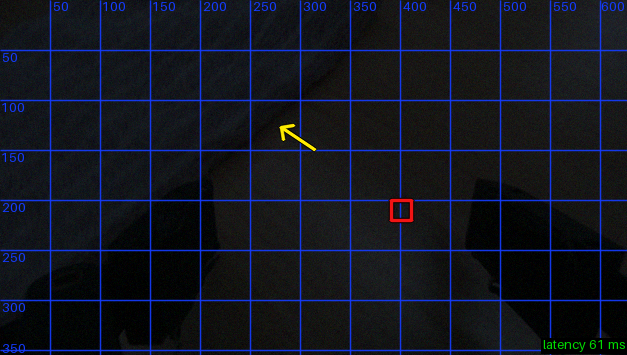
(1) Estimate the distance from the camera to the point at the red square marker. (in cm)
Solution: The point at the red square marker sits about 12.1 cm away.
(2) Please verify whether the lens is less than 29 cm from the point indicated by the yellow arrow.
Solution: Yes.
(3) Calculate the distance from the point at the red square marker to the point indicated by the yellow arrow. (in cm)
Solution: Straight line: 6.1 cm.
